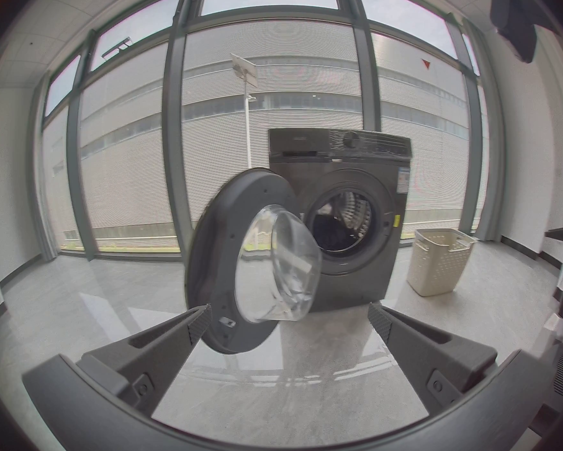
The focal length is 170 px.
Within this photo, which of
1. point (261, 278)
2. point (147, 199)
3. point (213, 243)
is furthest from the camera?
point (147, 199)

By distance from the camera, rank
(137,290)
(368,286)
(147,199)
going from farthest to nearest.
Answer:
(147,199) → (137,290) → (368,286)

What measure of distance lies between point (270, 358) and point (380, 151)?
2.998 ft

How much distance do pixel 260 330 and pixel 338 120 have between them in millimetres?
1356

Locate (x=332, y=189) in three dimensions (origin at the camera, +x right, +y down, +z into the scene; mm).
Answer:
(188, -134, 591)

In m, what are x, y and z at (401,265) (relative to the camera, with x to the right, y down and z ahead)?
(0.930, 0.315, 1.096)

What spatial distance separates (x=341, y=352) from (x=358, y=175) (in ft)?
2.333

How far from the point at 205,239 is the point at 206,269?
0.046 metres

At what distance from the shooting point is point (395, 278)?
96.2cm

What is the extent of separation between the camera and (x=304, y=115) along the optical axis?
3.520ft

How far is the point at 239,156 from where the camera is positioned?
1162 millimetres

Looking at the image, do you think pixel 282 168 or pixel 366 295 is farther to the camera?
pixel 366 295

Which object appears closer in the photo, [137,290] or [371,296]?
[371,296]

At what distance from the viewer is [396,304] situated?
2.473ft

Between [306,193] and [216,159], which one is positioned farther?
[216,159]

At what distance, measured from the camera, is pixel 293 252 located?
0.364 metres

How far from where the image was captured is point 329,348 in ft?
1.938

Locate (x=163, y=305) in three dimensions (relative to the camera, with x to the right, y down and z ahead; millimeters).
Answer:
(-714, 484, 827)

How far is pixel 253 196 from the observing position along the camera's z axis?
0.305 m

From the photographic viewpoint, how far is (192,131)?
1.082 metres

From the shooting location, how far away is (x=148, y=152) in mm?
1096

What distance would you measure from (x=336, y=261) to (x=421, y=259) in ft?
1.853

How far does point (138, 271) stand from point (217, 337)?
147.1 cm
